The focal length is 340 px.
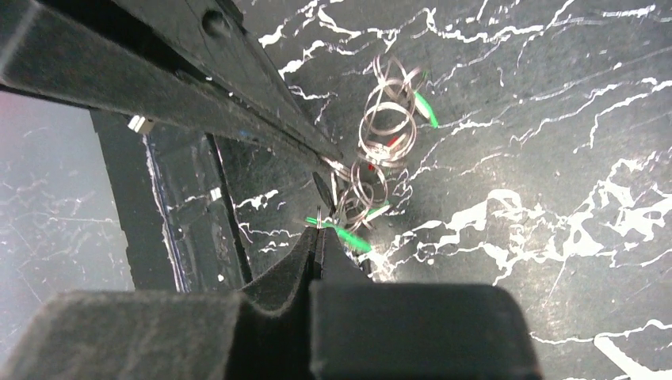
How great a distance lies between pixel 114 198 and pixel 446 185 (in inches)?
12.34

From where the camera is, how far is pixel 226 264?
303 millimetres

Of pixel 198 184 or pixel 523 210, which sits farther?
pixel 198 184

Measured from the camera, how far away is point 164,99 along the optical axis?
112 mm

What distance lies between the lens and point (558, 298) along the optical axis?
0.22 metres

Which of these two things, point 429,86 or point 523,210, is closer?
point 523,210

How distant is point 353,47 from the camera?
271 millimetres

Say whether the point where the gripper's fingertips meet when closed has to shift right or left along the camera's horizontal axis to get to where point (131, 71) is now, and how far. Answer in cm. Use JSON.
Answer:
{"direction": "left", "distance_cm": 5.3}

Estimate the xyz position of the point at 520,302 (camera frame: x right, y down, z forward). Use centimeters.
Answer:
(12.4, 7.3, 23.0)

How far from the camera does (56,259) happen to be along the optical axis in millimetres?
362

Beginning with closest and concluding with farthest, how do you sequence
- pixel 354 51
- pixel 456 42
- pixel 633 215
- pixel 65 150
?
1. pixel 633 215
2. pixel 456 42
3. pixel 354 51
4. pixel 65 150

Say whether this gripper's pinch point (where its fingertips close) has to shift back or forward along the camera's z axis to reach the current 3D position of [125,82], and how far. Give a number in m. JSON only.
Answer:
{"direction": "back", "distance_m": 0.047}

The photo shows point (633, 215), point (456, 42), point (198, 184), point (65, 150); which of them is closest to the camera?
point (633, 215)

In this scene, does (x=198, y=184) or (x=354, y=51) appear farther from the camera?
(x=198, y=184)

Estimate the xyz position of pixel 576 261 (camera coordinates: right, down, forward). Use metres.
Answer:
(0.156, 0.044, 0.221)

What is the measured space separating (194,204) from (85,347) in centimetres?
30.4

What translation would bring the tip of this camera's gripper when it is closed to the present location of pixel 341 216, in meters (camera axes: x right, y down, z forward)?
(0.012, 0.000, 0.120)

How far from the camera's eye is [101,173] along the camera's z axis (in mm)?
345

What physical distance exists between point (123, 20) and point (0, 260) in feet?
1.48

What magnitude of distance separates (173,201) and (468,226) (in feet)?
0.85

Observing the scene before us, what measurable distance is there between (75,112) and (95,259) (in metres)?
0.16

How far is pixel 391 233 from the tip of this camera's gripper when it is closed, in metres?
0.12

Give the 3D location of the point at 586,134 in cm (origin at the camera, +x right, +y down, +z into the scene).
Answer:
(16.3, -3.8, 22.2)

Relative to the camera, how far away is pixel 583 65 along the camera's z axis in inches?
8.80

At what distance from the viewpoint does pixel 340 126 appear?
27.2cm

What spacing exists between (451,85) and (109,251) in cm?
34.9

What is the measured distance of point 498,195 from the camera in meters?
0.24
